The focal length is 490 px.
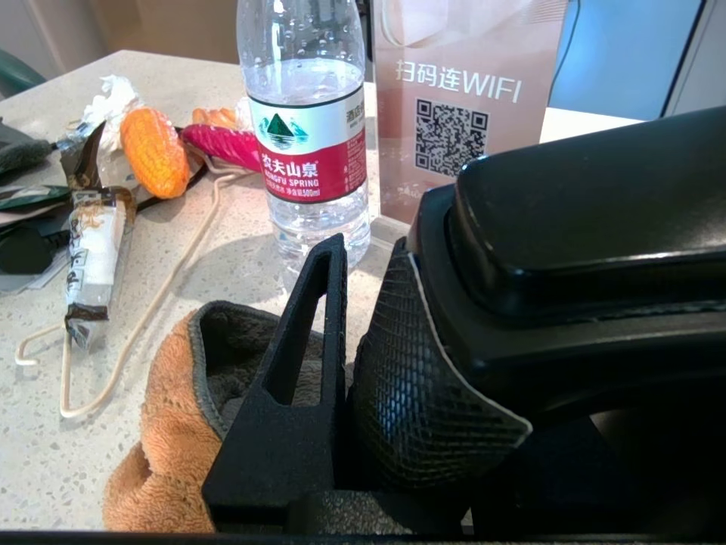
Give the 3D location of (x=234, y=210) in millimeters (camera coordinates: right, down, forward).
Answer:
(-102, -50, 395)

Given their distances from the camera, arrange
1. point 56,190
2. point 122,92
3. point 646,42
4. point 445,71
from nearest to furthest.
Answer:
1. point 445,71
2. point 56,190
3. point 122,92
4. point 646,42

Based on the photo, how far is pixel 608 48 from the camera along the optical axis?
4.269 feet

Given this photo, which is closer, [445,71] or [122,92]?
[445,71]

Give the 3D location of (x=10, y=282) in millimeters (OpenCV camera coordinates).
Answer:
(-251, 7, 344)

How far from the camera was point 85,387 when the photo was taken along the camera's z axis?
270 millimetres

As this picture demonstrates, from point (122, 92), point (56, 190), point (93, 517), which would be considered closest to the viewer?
point (93, 517)

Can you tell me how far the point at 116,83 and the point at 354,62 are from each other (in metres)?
0.350

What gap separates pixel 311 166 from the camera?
27.1 centimetres

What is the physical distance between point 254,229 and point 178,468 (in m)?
0.227

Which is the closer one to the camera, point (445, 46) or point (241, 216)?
point (445, 46)

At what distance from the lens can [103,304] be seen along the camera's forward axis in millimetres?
290

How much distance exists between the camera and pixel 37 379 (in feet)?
0.909

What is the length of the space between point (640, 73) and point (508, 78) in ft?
4.293

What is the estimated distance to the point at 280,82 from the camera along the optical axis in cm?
24.6

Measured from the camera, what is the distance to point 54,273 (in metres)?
0.349

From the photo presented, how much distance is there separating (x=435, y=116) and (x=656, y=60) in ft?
4.243

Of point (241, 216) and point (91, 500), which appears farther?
point (241, 216)

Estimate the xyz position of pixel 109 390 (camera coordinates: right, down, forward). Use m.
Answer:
(-0.139, 0.064, 0.266)

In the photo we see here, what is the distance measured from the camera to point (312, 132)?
25.9cm

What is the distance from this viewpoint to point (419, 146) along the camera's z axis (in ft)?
1.015

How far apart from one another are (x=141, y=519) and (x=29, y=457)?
123 mm

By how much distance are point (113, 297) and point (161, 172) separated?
0.384ft
